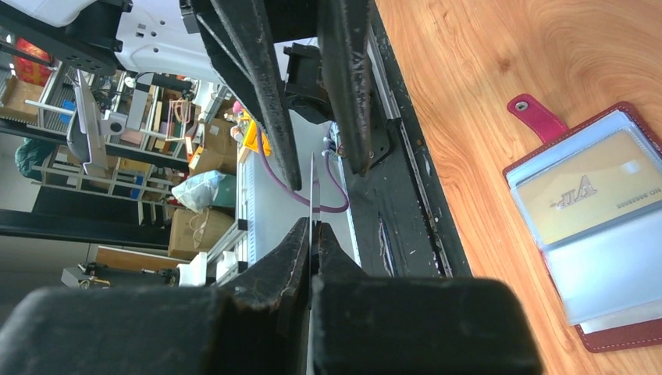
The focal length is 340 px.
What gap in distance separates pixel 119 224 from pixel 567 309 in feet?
14.655

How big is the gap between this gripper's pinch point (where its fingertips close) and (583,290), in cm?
21.1

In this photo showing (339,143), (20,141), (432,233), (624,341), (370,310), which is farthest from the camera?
(20,141)

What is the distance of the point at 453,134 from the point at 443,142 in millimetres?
15

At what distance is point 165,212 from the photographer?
4964 mm

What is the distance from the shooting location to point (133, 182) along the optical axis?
4.976 metres

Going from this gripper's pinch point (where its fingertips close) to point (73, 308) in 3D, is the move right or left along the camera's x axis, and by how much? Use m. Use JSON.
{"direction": "left", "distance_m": 0.019}

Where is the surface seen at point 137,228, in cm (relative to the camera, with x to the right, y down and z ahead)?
(-226.2, 51.0, 396.5)

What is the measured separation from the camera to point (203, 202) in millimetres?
3138

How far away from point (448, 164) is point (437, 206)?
49 mm

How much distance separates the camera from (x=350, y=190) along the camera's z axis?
51.4 cm

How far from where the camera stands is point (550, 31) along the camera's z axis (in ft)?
1.013

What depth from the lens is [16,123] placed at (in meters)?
3.525

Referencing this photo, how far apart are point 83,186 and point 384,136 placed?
5405mm

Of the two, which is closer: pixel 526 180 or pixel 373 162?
pixel 526 180

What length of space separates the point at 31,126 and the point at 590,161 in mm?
4759

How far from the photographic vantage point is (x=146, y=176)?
499.8 cm

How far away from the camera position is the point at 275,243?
2.290 ft

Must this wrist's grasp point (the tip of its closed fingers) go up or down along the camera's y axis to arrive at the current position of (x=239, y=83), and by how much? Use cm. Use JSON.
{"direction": "up", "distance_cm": 6.3}

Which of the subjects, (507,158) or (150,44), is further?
(150,44)

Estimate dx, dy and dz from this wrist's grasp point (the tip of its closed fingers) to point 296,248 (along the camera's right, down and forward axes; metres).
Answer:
(-0.004, 0.002, -0.044)

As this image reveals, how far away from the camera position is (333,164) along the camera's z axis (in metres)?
0.565

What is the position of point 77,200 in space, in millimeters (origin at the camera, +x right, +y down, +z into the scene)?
(-3300, 194, 4379)

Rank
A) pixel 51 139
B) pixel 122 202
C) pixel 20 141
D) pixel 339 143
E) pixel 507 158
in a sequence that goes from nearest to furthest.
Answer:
pixel 507 158 → pixel 339 143 → pixel 51 139 → pixel 20 141 → pixel 122 202

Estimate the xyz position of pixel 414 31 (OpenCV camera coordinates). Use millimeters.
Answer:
(123, -217, 470)

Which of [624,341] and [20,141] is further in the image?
[20,141]

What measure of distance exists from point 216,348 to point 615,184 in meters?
0.297
